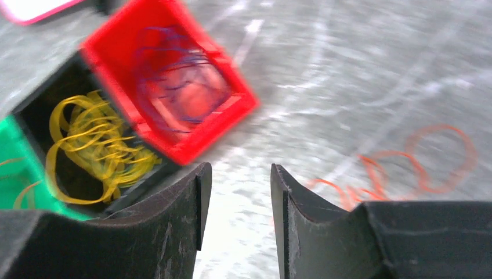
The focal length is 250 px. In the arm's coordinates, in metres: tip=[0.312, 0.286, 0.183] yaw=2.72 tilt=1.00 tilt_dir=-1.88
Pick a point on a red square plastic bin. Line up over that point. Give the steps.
Red square plastic bin: pixel (109, 46)
Where the gripper would land: (271, 169)
Offset right in the picture ~ -0.187 m
Offset up in the picture ~ 0.146 m
Picture right, in the arm's axes = (cos(yaw), sin(yaw)) = (cos(2.72), sin(2.72)) = (-0.912, 0.409)
Picture up, in the arm's axes = (-sin(yaw), cos(yaw)) = (-0.409, -0.912)
Move = offset right * picture right + offset up * picture up = -0.187 * (-0.912, 0.409) + 0.146 * (-0.409, -0.912) = (0.111, -0.210) m
Target = tip + move = (0.312, 0.286) + (0.111, -0.210) = (0.423, 0.076) m
Length of the move = sqrt(0.111**2 + (-0.210)**2) = 0.238 m
Lined up to begin with (within 0.02 m)? 0.238 >= 0.02, so no
